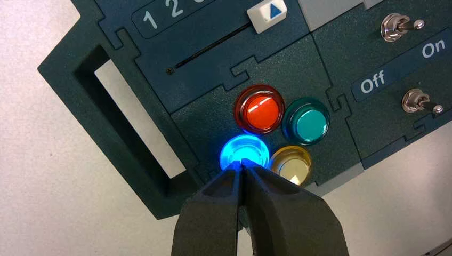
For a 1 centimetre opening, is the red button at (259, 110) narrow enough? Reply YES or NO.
NO
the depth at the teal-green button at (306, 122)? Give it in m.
about 0.146 metres
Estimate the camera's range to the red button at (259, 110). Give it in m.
about 0.140 metres
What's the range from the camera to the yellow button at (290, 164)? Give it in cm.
about 15.4 centimetres
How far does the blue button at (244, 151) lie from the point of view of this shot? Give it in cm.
about 14.6 centimetres
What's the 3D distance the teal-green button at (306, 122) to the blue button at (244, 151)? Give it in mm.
about 43 millimetres
